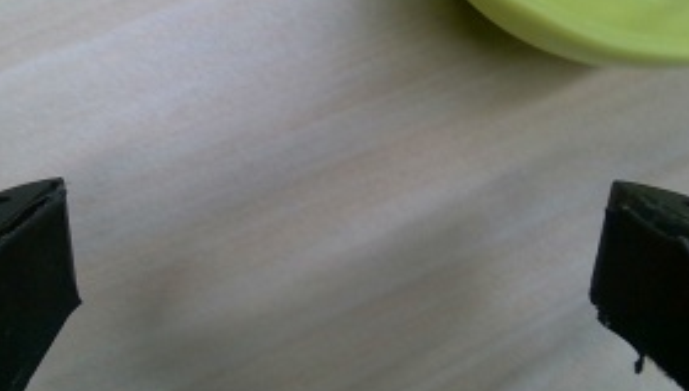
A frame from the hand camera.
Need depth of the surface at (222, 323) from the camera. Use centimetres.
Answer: 11.8 cm
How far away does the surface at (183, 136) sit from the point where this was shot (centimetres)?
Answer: 12.2 cm
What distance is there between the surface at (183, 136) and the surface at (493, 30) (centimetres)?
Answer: 8.0 cm
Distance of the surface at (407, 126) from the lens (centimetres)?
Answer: 12.8 cm
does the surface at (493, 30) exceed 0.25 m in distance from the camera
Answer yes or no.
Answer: no
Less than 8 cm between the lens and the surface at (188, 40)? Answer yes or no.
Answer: no
